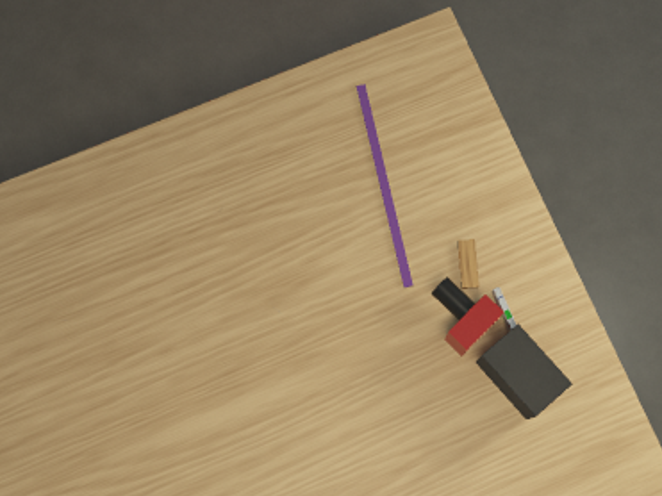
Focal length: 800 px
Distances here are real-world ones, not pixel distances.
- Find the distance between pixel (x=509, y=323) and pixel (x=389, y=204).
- roughly 8.3 in
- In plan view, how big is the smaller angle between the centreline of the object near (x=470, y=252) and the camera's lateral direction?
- roughly 87 degrees
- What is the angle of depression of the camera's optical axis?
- roughly 74 degrees
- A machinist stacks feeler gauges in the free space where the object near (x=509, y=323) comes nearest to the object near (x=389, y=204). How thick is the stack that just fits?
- roughly 3.8 in
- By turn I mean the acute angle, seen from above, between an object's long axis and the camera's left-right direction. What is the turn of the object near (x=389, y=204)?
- roughly 78 degrees
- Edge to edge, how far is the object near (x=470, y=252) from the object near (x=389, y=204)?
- roughly 2.3 in
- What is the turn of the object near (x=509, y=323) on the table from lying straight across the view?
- roughly 68 degrees
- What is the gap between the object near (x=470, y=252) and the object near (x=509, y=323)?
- roughly 0.7 in
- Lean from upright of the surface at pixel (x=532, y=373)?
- roughly 90 degrees
